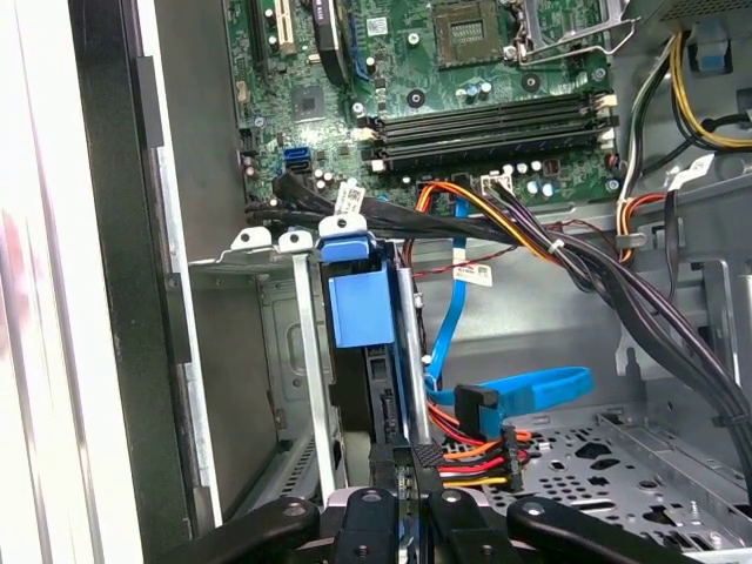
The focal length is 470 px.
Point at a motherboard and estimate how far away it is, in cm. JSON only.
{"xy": [390, 96], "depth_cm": 30.9}
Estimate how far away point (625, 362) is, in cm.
26.4
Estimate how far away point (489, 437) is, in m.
0.181
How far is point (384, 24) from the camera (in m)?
0.309
